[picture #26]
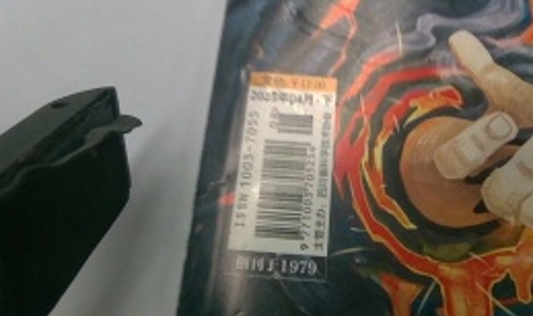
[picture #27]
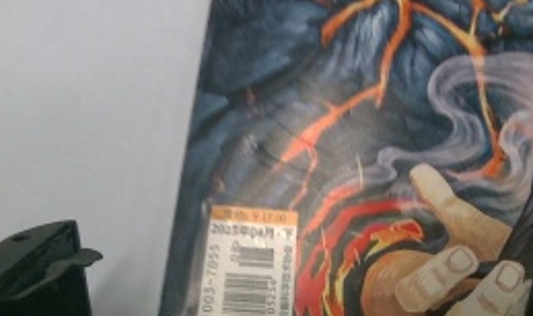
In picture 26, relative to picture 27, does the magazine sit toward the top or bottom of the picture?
Top
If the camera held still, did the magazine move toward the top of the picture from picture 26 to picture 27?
No
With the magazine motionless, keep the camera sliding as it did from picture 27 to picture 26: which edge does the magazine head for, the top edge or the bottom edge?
The top edge
